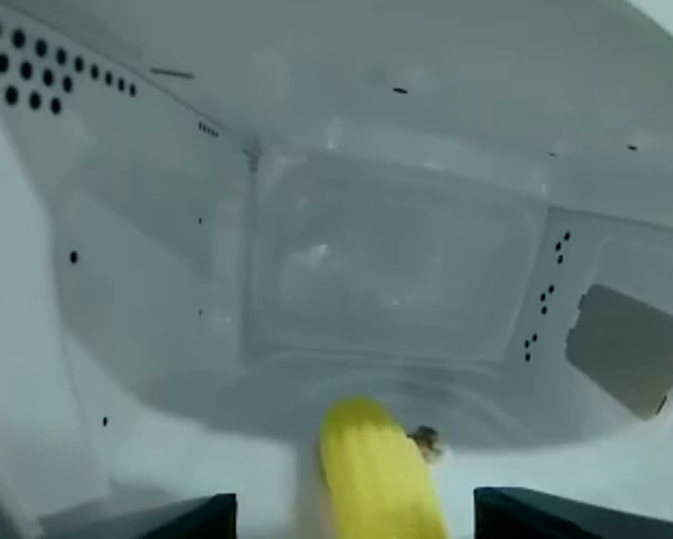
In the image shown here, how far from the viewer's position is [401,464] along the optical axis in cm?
13.5

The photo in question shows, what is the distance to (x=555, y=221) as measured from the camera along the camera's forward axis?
0.282 metres

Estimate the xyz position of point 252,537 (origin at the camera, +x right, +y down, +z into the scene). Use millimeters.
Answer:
(-44, 129, 124)

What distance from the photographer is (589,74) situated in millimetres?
97

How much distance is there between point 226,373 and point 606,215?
326mm

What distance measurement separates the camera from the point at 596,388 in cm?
19.7

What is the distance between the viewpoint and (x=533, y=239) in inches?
11.60

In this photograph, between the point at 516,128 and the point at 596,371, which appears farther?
the point at 596,371

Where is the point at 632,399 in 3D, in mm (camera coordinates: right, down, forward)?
(204, 80, 162)

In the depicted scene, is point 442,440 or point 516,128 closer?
point 516,128

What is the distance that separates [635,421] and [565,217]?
190 millimetres

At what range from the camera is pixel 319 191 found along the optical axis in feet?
0.932

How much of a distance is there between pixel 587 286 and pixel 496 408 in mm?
130

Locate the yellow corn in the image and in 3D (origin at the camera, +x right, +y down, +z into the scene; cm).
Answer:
[386,533], at (1.9, 10.6, 10.4)

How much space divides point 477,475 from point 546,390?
11.9cm

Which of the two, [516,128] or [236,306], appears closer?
[516,128]

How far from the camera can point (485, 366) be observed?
29.3 cm

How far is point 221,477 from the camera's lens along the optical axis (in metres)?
0.154
